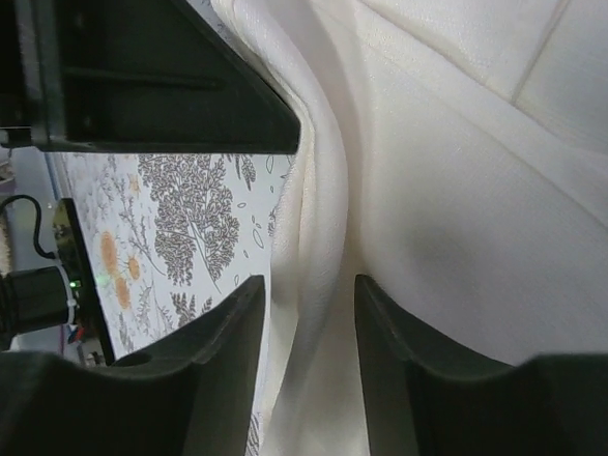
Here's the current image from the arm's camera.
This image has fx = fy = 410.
**Question:** Pixel <55, 45> vs pixel <79, 233>, which is nearer the lens? Answer in a sentence.
**Answer:** It's pixel <55, 45>.

**Question:** Pixel <0, 440> vs pixel <455, 92>, which is nearer the lens? Answer in a sentence.
**Answer:** It's pixel <0, 440>.

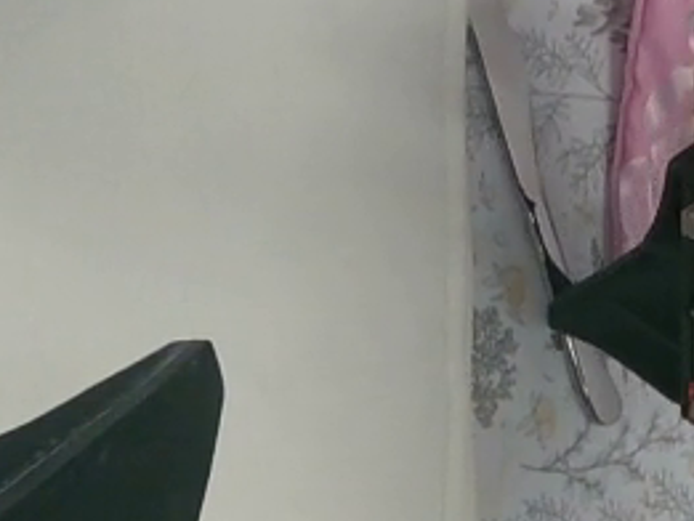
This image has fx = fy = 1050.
**Question:** Pixel <453, 192> vs pixel <211, 418>, which is nearer the lens? Answer in a sentence.
**Answer:** It's pixel <211, 418>.

**Question:** Pixel <636, 349> vs pixel <30, 35>, which is nearer the lens? Answer in a sentence.
**Answer:** It's pixel <30, 35>.

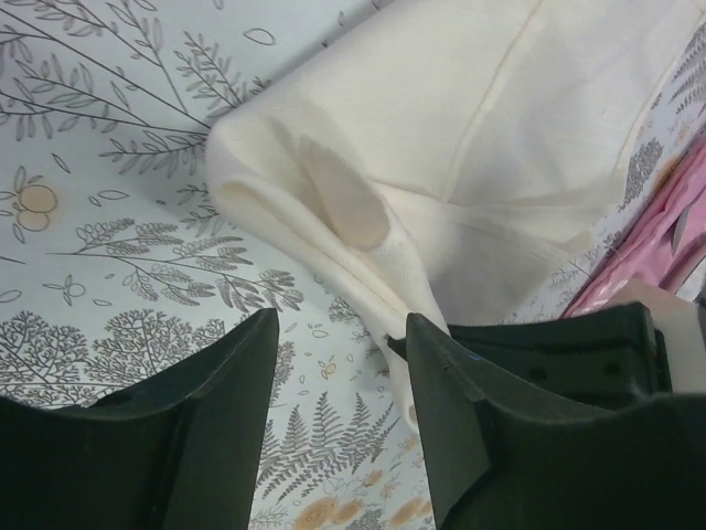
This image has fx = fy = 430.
**Question:** Pixel <76, 358> vs pixel <24, 184>, which is nearer the lens? Answer in a sentence.
**Answer:** It's pixel <24, 184>.

**Question:** Pixel <556, 29> vs pixel <503, 234>, which is nearer the lens? Answer in a sentence.
**Answer:** It's pixel <556, 29>.

